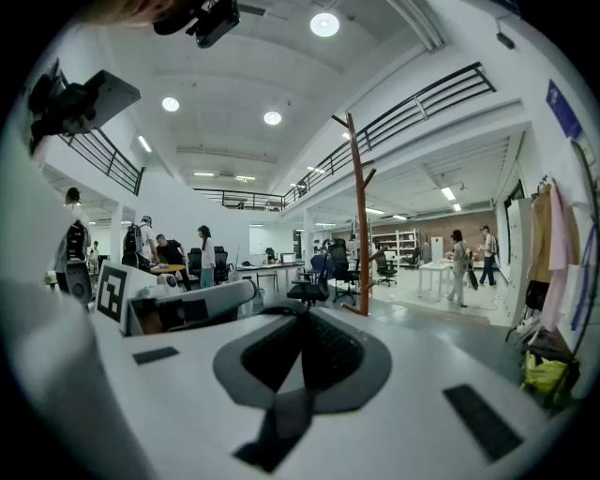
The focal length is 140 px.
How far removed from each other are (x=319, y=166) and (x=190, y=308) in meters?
4.873

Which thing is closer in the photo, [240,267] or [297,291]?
[297,291]

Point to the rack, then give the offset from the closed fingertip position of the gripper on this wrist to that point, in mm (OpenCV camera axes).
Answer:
(362, 217), offset (233, -134, 417)

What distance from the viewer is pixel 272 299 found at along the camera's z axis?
2866mm

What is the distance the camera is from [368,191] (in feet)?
12.271

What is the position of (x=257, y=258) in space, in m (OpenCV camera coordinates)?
(-0.886, 0.371, 2.598)

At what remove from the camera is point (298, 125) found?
12.851 feet

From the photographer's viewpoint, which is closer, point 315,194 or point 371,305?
point 371,305

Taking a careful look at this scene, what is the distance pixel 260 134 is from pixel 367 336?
588.0cm

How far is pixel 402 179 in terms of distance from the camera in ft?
9.201

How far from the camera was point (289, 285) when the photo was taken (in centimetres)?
332.3

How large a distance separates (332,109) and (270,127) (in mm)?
2094

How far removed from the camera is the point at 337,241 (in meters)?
2.853

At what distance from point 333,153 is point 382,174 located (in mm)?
1838

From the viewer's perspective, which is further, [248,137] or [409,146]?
[248,137]

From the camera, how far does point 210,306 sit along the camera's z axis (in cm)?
11.0

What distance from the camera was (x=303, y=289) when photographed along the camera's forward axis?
72.01 inches

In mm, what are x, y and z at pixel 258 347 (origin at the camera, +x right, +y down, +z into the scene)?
(-24, 57, 61)
